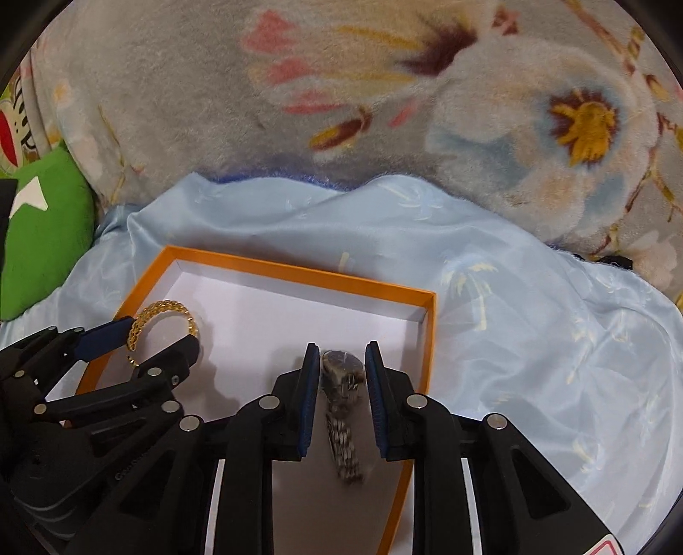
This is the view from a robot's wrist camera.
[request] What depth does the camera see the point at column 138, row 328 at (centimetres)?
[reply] Roughly 14.6 centimetres from the viewpoint.
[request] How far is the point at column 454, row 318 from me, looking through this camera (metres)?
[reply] 0.152 metres.
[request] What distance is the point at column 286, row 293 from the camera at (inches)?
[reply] That's 7.1 inches.
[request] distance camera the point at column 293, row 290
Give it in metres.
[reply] Roughly 0.175 metres.
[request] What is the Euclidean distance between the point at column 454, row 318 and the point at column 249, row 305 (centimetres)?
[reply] My estimate is 13.7 centimetres.
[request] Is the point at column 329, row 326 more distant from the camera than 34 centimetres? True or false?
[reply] false
